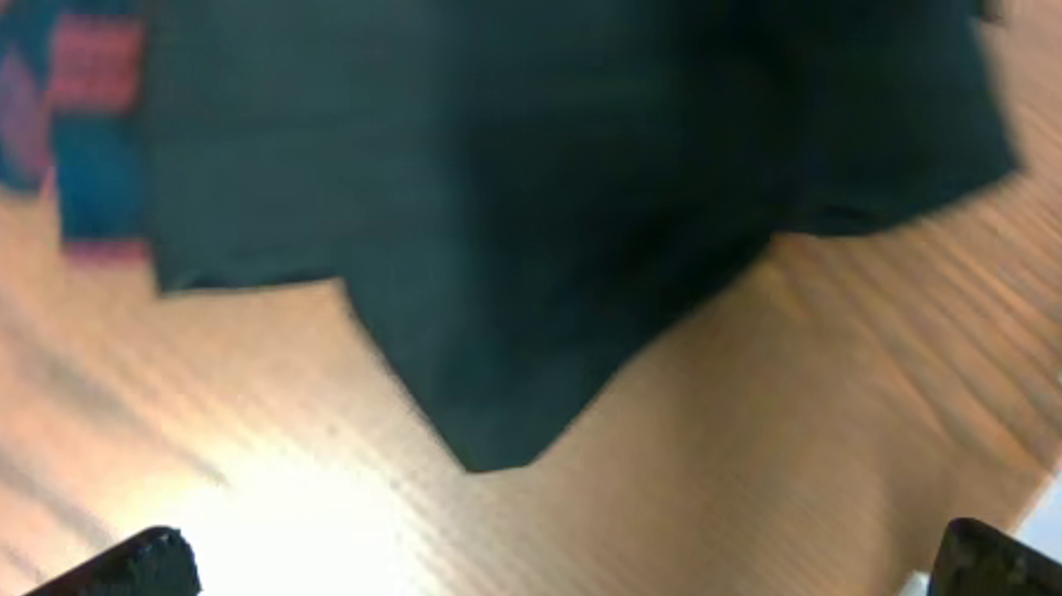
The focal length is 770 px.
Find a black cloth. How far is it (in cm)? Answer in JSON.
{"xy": [528, 77], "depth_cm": 24.6}
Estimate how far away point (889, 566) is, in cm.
31.4
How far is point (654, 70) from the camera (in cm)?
25.3
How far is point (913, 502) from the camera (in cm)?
31.8
